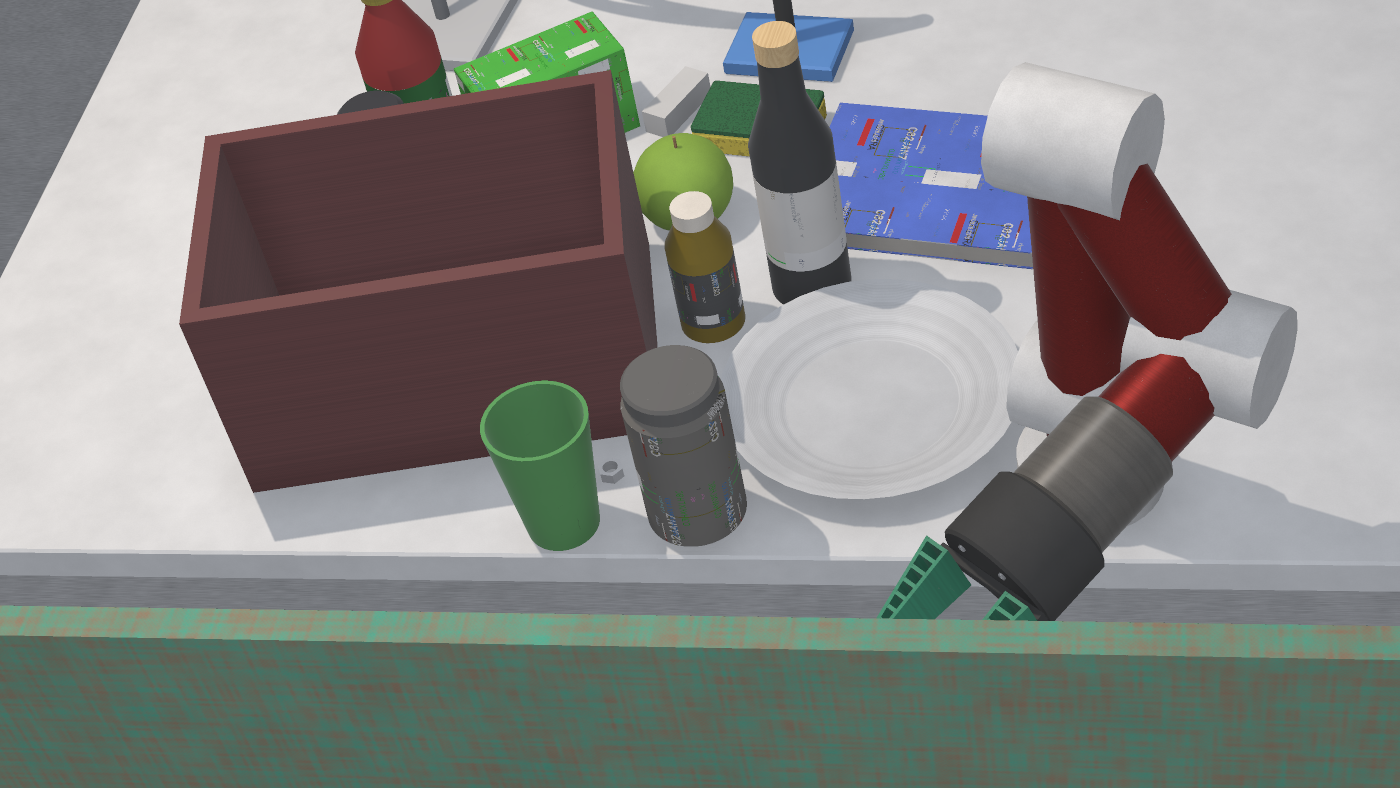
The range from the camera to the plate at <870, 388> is 5.1 feet.
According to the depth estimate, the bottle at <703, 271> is 5.2 feet from the camera.
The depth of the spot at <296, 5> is 6.6 feet.
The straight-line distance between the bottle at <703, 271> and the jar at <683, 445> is 0.7 feet.
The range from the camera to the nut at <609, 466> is 5.1 feet.
